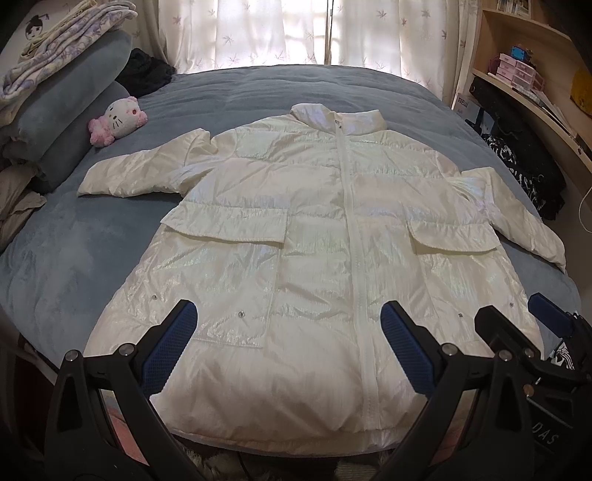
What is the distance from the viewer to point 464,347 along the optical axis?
0.211 meters

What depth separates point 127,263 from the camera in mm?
328

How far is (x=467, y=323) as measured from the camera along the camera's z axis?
9.25 inches

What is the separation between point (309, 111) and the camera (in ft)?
1.855

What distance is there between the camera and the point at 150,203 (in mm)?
425

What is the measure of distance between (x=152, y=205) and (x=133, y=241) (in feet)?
0.329

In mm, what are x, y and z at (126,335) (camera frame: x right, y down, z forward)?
(-202, 116, 204)

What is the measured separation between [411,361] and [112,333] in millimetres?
309

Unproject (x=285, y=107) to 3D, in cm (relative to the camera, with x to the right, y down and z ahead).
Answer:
(-3.3, -49.8, 76.1)

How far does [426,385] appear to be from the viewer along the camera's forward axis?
0.063m

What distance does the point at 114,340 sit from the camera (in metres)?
0.193

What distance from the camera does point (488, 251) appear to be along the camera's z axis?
300 millimetres

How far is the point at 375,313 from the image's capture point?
0.259 meters

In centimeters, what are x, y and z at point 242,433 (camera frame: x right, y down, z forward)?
(-5.0, 19.0, 16.0)

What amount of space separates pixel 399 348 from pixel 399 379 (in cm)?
15.1

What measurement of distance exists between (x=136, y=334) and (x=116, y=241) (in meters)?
0.248
